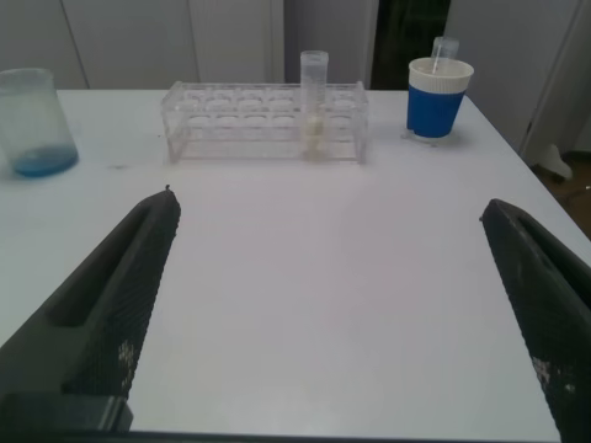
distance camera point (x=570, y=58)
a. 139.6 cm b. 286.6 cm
a
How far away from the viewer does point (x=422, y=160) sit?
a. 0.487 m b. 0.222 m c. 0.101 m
a
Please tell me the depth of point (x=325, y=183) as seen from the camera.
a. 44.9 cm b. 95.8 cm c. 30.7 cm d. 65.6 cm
a
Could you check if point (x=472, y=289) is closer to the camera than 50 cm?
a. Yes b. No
a
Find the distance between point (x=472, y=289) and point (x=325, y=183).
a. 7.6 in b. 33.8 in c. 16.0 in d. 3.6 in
a
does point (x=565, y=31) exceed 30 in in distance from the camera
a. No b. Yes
b
